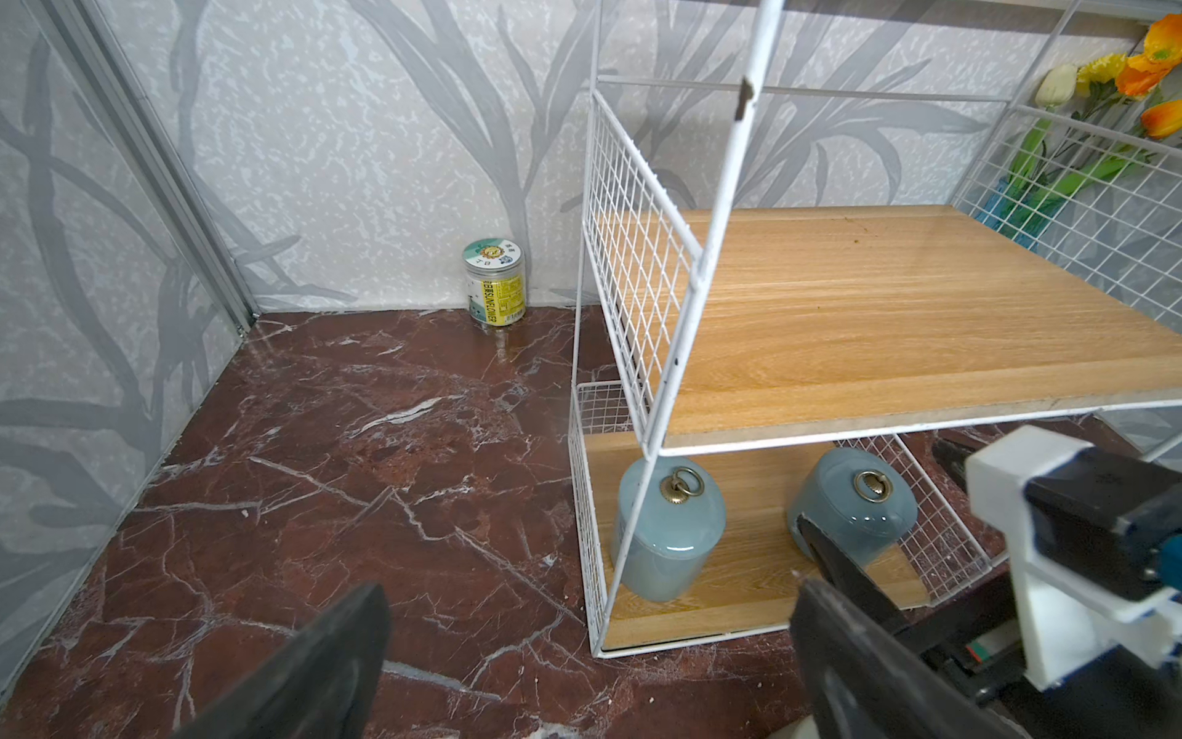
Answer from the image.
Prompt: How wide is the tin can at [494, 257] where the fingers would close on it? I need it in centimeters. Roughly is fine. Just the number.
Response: 7

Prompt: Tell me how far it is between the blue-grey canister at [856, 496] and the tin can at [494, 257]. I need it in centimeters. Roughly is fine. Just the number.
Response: 46

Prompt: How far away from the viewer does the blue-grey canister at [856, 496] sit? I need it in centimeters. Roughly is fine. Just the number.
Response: 32

